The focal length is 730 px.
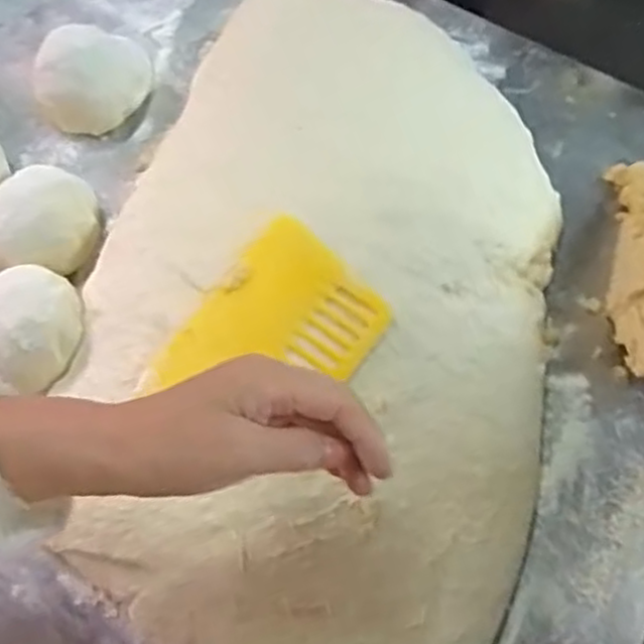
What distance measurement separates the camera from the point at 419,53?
2.113 feet

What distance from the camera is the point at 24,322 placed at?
1.704ft

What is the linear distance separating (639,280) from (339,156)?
9.90 inches

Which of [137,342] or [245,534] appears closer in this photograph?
[245,534]

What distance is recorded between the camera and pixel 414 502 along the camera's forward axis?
19.42 inches

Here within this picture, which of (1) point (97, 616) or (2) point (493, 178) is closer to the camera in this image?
(1) point (97, 616)

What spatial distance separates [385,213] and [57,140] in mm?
309

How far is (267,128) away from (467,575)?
37.2cm

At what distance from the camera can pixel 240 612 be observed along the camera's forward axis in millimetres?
472

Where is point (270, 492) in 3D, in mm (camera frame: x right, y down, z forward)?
(-35, 115, 486)

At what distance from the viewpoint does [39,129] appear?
2.162 feet

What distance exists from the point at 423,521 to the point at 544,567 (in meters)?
0.11

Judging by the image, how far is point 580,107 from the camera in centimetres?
69.2

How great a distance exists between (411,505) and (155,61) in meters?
0.47

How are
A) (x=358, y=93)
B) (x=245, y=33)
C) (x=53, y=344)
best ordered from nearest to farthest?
(x=53, y=344) < (x=358, y=93) < (x=245, y=33)

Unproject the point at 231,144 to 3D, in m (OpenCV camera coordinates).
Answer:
(-0.074, -0.144, 0.602)

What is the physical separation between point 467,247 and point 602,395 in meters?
0.17

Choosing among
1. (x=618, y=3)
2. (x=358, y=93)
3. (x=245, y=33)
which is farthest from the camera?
(x=618, y=3)

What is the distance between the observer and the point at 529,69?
705 mm

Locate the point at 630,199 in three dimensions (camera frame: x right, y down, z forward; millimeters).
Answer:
(266, -106, 633)

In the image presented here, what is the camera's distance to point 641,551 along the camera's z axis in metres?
0.54

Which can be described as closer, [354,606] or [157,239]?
[354,606]

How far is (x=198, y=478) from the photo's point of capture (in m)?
0.34
